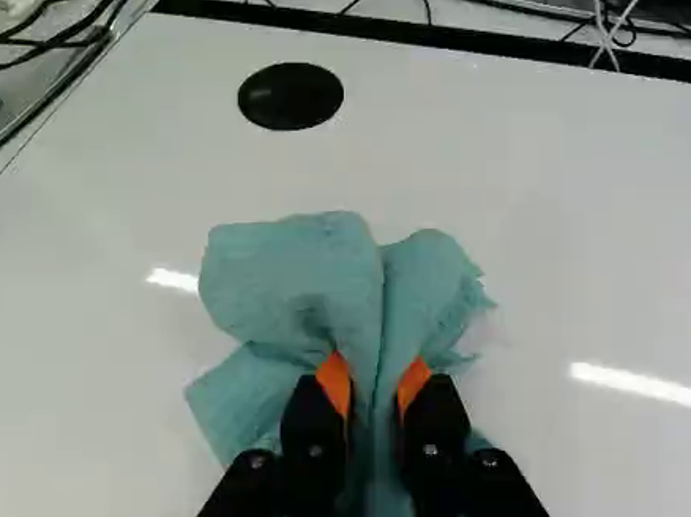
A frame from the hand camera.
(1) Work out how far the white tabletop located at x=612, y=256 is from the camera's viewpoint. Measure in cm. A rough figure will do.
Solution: About 23 centimeters from the camera.
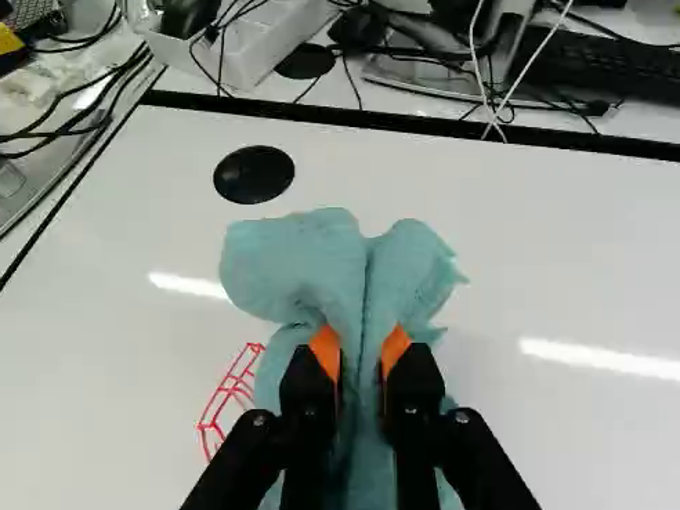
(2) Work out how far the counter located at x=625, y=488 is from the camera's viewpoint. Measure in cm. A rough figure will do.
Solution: About 20 centimeters from the camera.
